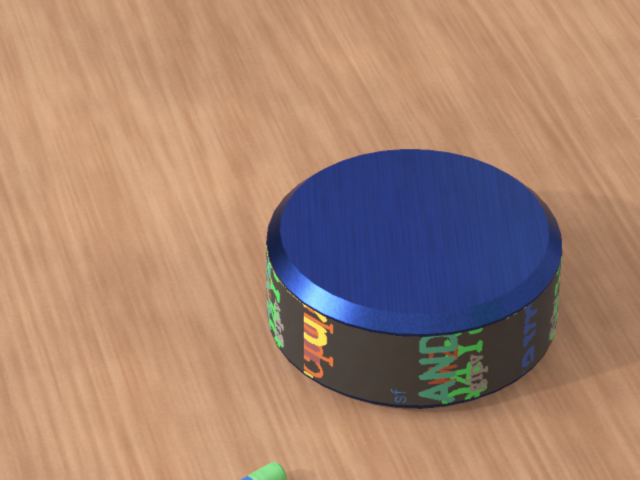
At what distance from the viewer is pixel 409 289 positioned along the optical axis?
0.678 metres

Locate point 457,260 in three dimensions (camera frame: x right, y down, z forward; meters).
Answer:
(0.039, 0.006, 0.688)

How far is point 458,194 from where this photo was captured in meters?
0.712

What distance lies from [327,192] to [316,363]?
54 millimetres

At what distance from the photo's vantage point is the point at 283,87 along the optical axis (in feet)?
2.682

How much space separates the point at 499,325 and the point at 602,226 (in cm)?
9.5

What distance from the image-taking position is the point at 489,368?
0.683m

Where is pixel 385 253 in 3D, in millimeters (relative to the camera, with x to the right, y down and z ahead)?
(18, 4, 690)

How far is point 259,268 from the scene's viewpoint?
2.432 ft

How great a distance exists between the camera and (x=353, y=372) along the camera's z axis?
683 mm

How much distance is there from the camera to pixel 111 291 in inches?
28.84

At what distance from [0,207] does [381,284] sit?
147 millimetres

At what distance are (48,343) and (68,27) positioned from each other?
0.554ft

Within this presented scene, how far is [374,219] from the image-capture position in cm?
70.3

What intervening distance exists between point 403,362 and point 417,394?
12 millimetres

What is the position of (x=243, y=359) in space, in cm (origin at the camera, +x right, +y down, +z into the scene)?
(-2.2, 3.5, 70.8)

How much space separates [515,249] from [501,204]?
0.84 inches

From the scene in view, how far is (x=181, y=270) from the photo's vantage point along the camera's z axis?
29.16 inches
